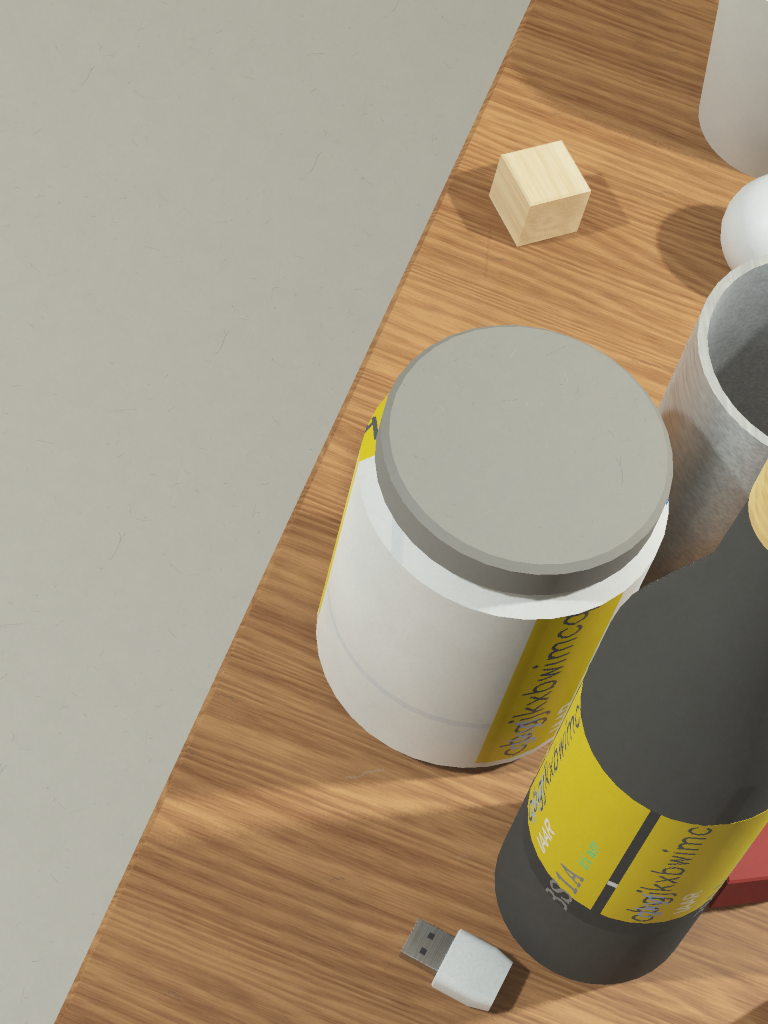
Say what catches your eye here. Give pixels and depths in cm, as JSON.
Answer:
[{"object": "jar", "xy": [490, 542], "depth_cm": 59.5}, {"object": "block", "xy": [539, 193], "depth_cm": 78.7}]

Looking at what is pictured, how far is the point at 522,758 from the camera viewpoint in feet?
2.290

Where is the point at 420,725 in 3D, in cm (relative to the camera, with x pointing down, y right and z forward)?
(6.3, 1.1, 66.8)

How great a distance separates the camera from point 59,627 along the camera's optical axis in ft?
4.603

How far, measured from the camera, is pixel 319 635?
2.285 ft

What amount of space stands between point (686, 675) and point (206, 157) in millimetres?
1141

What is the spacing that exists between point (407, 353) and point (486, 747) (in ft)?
0.522

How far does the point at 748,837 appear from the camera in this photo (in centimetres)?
58.6

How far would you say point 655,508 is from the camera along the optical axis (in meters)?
0.609

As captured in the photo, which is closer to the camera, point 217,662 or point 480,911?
point 480,911

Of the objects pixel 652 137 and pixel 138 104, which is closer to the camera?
pixel 652 137

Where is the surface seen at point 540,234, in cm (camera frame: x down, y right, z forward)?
(-9.8, 5.5, 80.3)

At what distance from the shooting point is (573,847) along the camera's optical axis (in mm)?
605

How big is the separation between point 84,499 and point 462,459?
34.35 inches

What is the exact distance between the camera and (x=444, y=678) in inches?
25.25

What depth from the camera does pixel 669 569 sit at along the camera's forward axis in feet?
2.336

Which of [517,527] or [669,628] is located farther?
[517,527]

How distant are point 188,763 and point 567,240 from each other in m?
0.249
